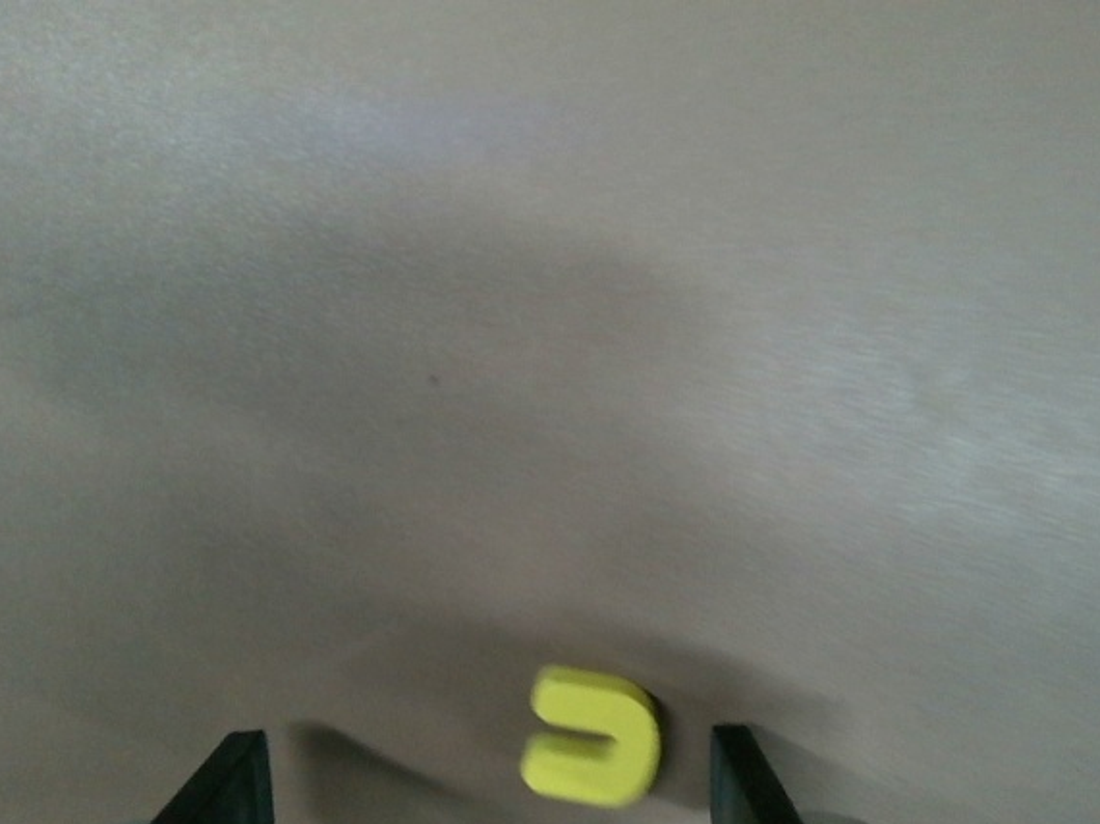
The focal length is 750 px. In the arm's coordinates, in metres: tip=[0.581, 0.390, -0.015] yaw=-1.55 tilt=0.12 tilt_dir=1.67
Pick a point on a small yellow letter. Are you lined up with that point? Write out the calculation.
Small yellow letter: at (599, 734)
Spot straight below the gripper: (491, 738)
Error right in the image: about 0.023 m
Error up in the image: about 0.009 m
Image right, in the arm's axes = (cos(yaw), sin(yaw)) = (cos(-1.55), sin(-1.55)) = (0.021, -1.000)
Image up, in the arm's axes = (-sin(yaw), cos(yaw)) = (1.000, 0.021)
Move = error right * image right + error up * image up = 0.023 * (0.021, -1.000) + 0.009 * (1.000, 0.021) = (0.009, -0.023) m
Target = tip + move = (0.581, 0.390) + (0.009, -0.023) = (0.590, 0.367) m
Distance to move = sqrt(0.009^2 + (-0.023)^2) = 0.025 m
Lined up (within 0.02 m)? 0.025 >= 0.02, so no
